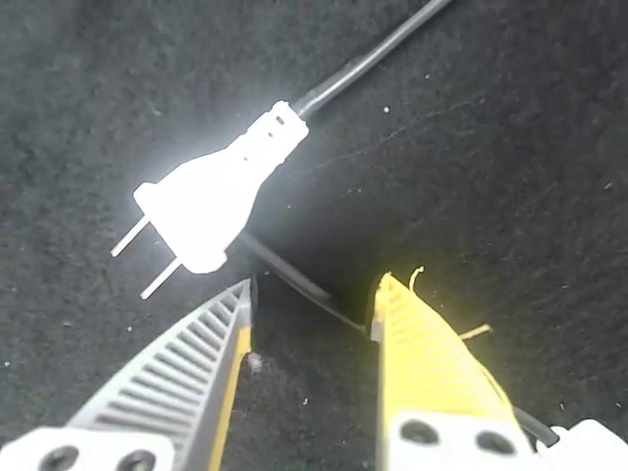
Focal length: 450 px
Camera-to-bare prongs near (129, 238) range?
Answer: About 114 mm.
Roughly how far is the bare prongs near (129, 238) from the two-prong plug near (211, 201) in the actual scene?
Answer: About 27 mm.
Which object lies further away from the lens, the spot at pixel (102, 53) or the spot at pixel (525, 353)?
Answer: The spot at pixel (525, 353).
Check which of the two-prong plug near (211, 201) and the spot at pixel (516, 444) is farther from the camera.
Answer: The two-prong plug near (211, 201).
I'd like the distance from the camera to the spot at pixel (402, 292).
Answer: About 113 mm.
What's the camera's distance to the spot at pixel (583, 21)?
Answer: About 99 mm.
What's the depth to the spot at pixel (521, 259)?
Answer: About 121 mm.
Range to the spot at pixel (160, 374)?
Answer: About 88 mm.
